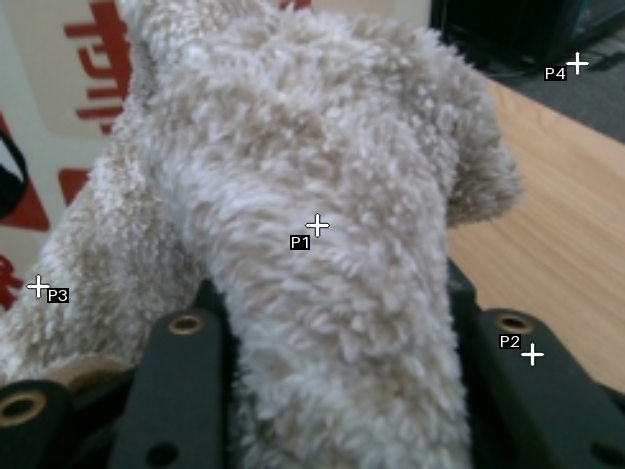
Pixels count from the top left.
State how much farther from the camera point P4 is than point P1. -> ~136.6 cm
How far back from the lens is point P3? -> ~10.7 cm
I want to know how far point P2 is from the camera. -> ~6.8 cm
